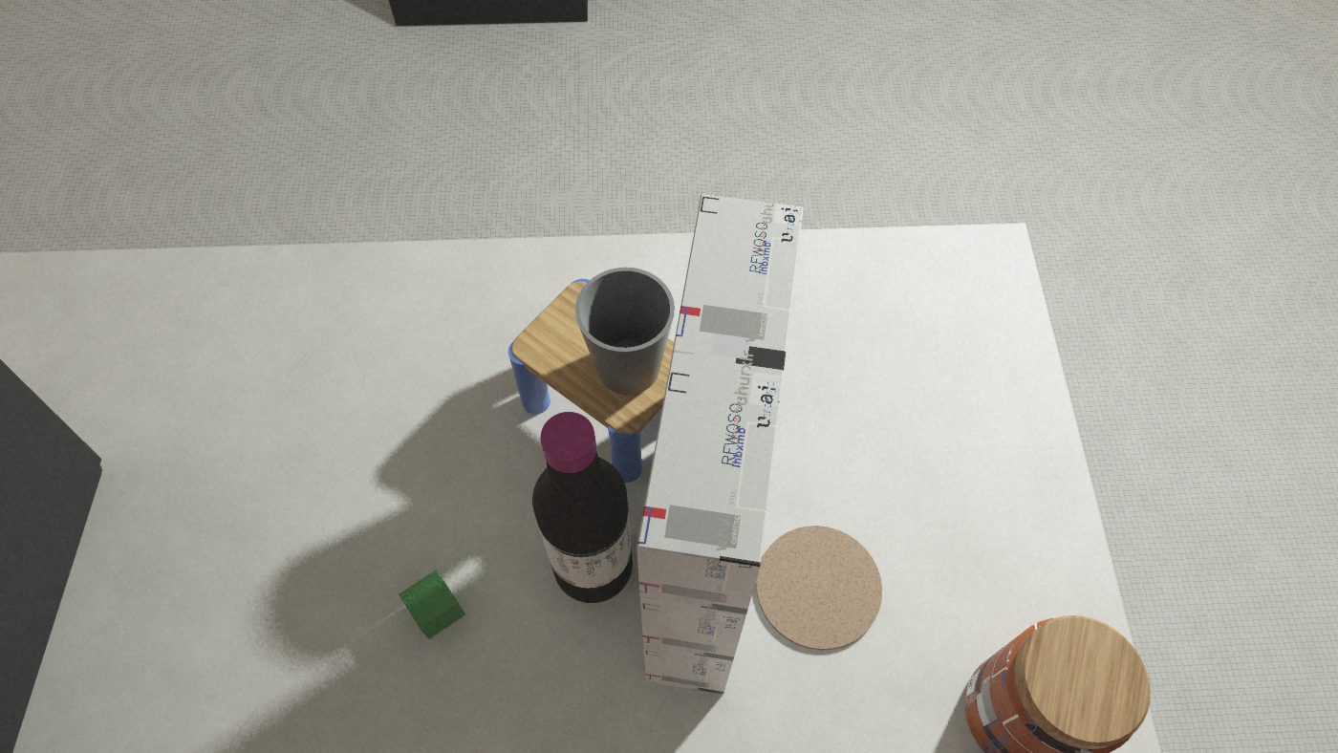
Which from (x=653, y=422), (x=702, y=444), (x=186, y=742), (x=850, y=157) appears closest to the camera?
(x=702, y=444)

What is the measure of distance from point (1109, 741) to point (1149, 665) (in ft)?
3.16

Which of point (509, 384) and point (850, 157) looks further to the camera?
point (850, 157)

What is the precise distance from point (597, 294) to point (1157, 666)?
1145 millimetres

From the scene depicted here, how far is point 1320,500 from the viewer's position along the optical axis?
5.063ft

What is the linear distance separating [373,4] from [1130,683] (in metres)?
1.93

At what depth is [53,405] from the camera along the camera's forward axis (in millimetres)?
815

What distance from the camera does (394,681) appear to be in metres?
0.71

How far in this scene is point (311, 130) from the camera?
1878 millimetres

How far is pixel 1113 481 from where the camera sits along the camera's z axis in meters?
1.56

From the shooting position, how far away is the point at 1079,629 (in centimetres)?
61.2

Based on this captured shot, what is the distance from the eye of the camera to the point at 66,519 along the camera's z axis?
0.74 metres

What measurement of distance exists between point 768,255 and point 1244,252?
157.3 cm

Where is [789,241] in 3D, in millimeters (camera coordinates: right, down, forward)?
(64, -71, 529)

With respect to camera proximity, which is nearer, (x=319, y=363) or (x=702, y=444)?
(x=702, y=444)

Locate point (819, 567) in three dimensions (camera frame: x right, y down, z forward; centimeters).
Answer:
(11.3, 14.3, 75.1)

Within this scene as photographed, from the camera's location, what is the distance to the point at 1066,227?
1783 mm
